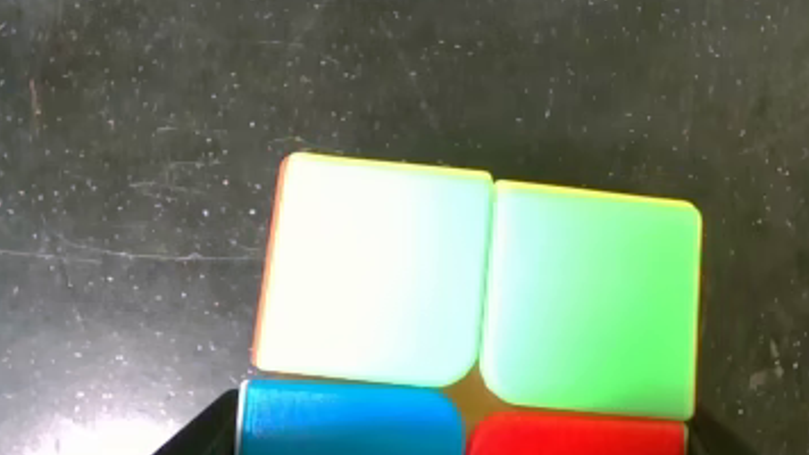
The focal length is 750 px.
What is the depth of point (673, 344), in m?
0.090
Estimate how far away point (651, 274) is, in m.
0.091
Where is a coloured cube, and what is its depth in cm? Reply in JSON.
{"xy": [589, 335], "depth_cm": 8.9}
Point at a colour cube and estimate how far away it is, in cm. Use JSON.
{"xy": [448, 276], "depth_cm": 8.9}
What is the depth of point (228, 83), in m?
0.140
